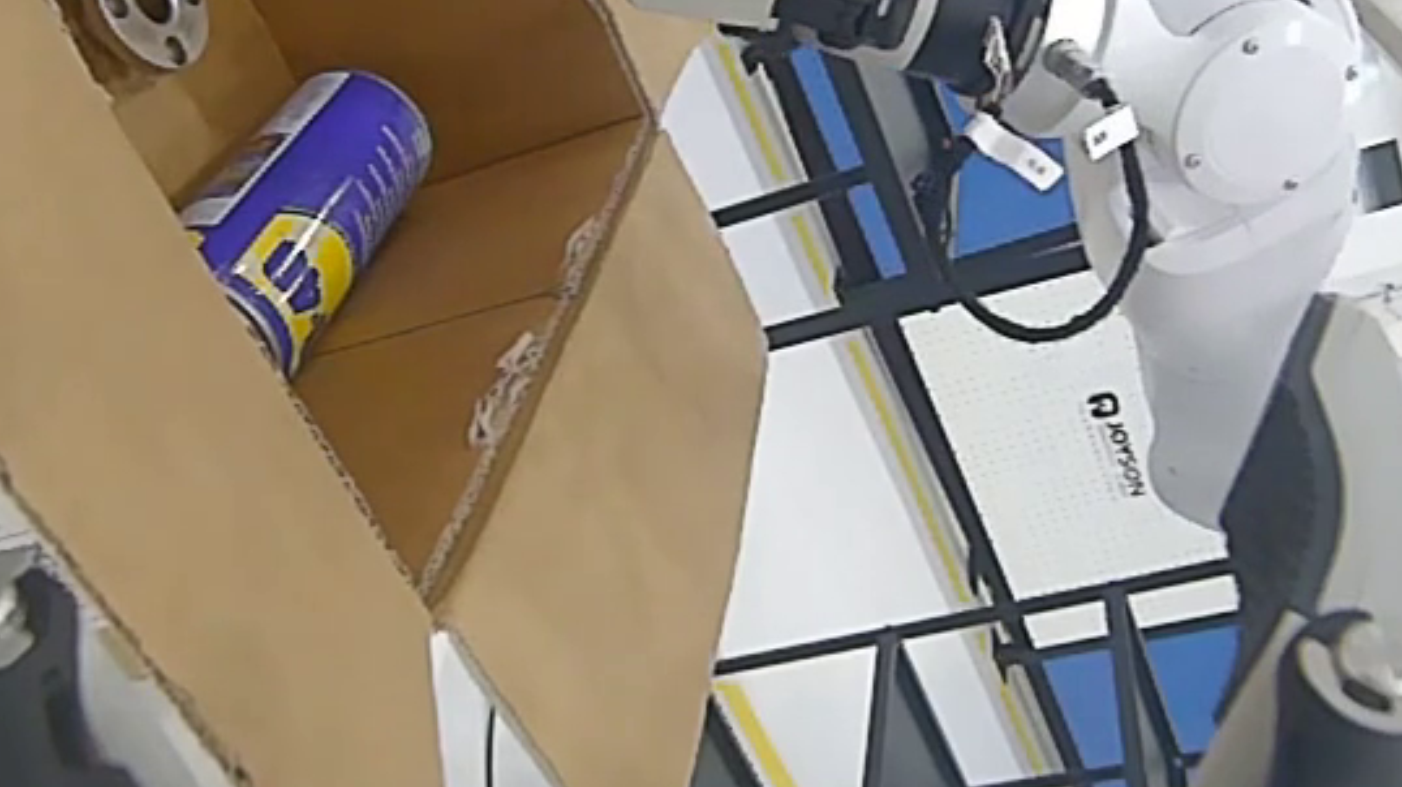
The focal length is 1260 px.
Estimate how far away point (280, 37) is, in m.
0.557
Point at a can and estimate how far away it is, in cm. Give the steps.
Pixel: (290, 222)
Edge pixels: (232, 158), (373, 252)
Span in the image = √((373 − 232)² + (252 − 158)²) = 169 px
True span ≈ 6.0 cm
Distance from the camera = focal length × true span / span in the image = 1260 × 6.0 / 169 = 44.7 cm
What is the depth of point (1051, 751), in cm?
372.6
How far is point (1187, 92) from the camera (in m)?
0.437
